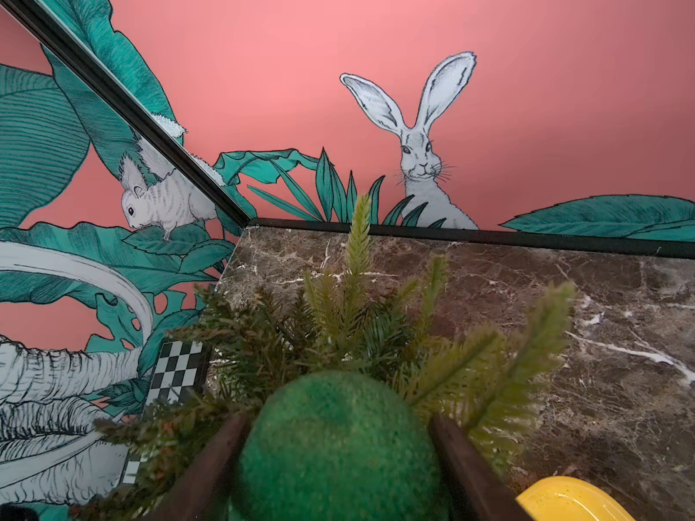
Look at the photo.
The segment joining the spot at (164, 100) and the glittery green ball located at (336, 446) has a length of 0.671 m.
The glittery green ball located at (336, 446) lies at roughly 0.066 m from the camera.
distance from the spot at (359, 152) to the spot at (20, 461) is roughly 0.782 m
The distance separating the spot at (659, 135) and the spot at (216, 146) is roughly 0.676 m.
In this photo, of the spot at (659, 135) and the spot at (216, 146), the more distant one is the spot at (216, 146).
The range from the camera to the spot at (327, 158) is 0.531 m.
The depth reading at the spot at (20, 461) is 0.481 m.
